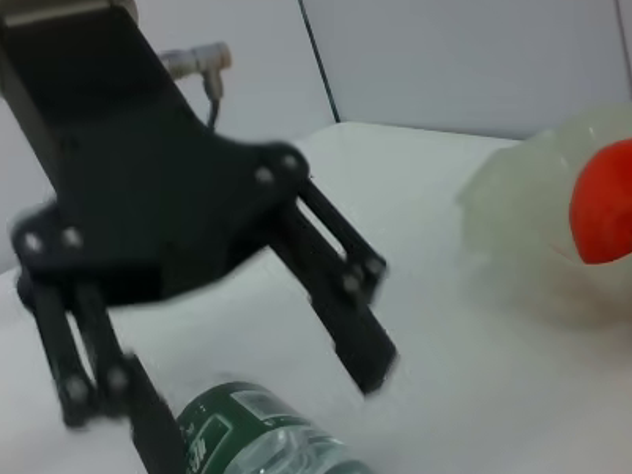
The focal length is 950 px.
how far away is the point at (460,418) from the camera in this shot
Tell me briefly.
The point at (460,418) is at a depth of 430 mm.
how far away is the point at (287,348) from the camera in this shot
Tell me briefly.
The point at (287,348) is at a depth of 550 mm.
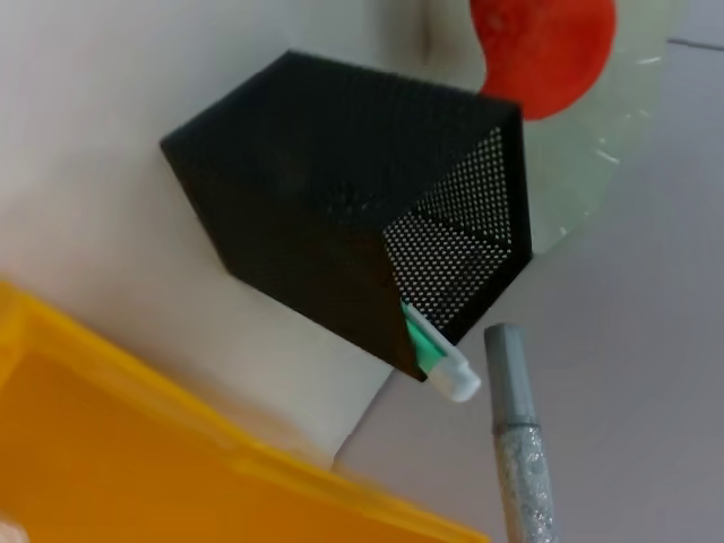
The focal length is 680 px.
how far away is the point at (171,229) from the camera in this shot
Tell me briefly.
The point at (171,229) is at a depth of 270 mm.
how far away is the point at (195,509) from the camera in this shot
Tell me briefly.
The point at (195,509) is at a depth of 329 mm.
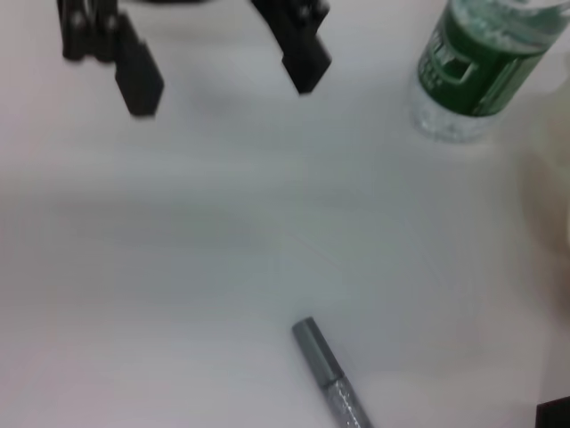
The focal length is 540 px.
how far away is the bottle at (482,62) from the camera in this shot
Tell me briefly.
The bottle at (482,62) is at a depth of 282 mm.
how far away is the point at (307,160) from the camera in this shot
Tell me briefly.
The point at (307,160) is at a depth of 323 mm.
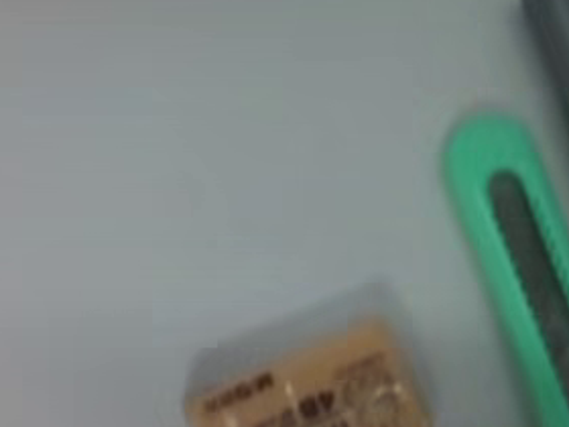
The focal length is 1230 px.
how far away is the tan eraser at (309,409) from the camera in this shot
Tell me briefly.
The tan eraser at (309,409) is at a depth of 180 mm.
how far away is the point at (283,171) from the camera in this shot
Tell me briefly.
The point at (283,171) is at a depth of 197 mm.
